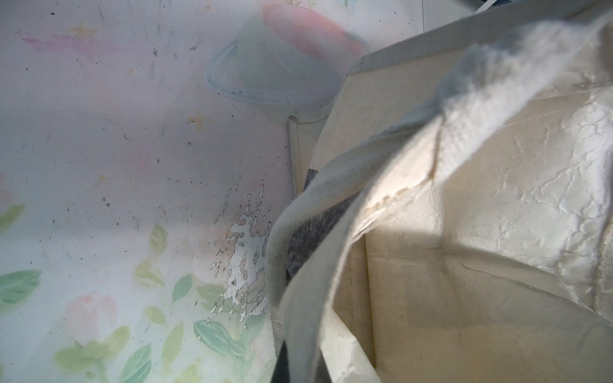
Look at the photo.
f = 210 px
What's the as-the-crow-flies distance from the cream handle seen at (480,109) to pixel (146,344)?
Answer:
Roughly 289 millimetres.
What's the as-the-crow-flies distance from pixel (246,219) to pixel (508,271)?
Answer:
Roughly 297 millimetres.
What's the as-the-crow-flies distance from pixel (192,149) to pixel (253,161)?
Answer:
Roughly 69 millimetres.
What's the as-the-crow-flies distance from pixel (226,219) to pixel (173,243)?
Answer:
Roughly 57 millimetres.
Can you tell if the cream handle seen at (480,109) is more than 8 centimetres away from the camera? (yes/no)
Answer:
No.
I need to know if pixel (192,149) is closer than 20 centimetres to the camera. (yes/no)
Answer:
No.
